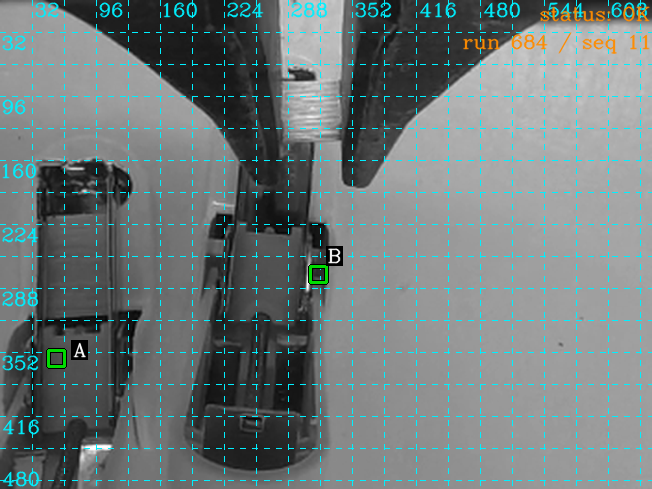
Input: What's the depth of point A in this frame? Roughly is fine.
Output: 15cm.
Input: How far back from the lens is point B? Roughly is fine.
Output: 16cm.
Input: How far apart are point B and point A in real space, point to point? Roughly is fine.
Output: 5cm.
